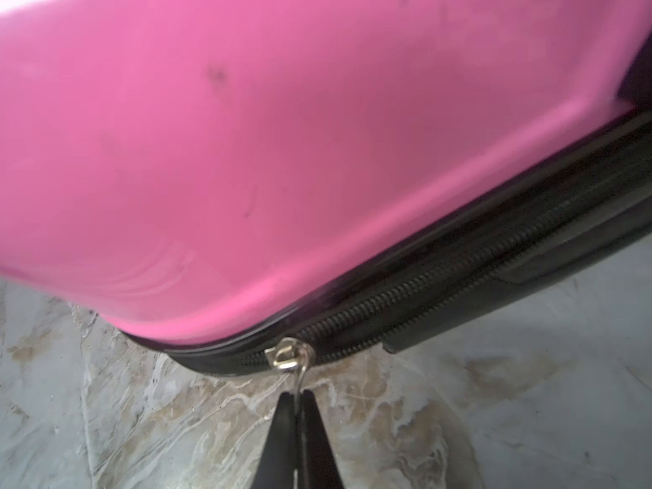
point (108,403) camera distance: 22 centimetres
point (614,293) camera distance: 19 centimetres
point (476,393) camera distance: 18 centimetres
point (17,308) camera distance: 29 centimetres
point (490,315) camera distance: 20 centimetres
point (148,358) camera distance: 23 centimetres
